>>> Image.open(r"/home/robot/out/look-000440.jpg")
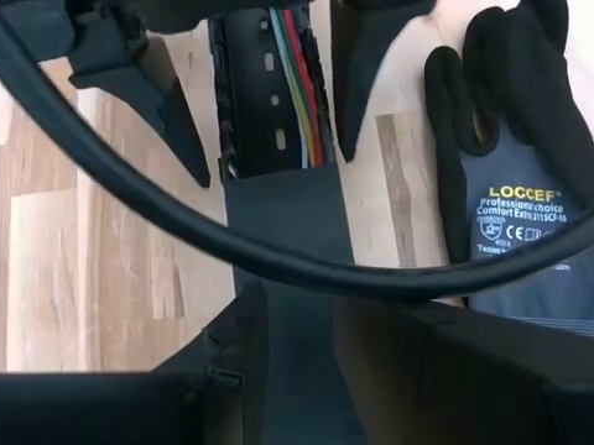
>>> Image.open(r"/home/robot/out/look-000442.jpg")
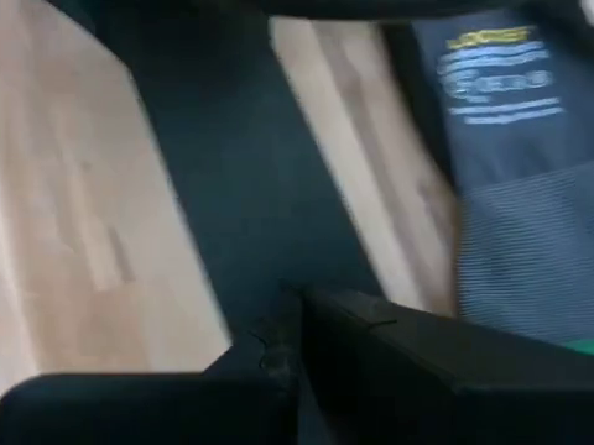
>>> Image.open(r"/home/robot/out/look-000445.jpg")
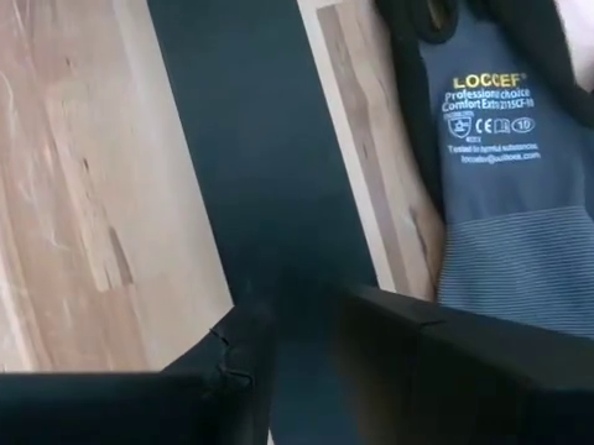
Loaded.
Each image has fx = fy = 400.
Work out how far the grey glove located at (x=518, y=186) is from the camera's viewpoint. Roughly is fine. About 18 centimetres
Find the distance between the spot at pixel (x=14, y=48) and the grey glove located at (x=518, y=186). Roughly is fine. About 24 centimetres
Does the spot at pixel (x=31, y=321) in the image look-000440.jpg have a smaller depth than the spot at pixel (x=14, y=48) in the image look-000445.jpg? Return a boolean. False
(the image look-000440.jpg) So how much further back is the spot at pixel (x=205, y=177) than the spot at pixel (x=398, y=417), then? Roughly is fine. About 13 centimetres
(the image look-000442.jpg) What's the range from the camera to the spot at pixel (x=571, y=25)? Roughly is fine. About 16 centimetres
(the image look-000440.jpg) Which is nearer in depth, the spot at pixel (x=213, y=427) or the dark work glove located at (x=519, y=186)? The spot at pixel (x=213, y=427)
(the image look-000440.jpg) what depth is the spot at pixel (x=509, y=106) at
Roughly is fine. About 21 centimetres
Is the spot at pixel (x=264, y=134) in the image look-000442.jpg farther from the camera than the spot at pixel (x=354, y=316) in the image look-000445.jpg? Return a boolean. True
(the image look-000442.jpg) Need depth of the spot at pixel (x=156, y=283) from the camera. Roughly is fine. About 18 centimetres
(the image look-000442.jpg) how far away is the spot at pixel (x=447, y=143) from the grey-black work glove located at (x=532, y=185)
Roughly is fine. About 3 centimetres
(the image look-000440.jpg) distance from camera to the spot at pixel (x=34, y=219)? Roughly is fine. About 22 centimetres
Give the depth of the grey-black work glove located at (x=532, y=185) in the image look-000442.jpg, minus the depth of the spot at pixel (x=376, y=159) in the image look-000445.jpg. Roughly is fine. -3 centimetres
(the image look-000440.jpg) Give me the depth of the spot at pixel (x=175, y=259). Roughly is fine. About 22 centimetres
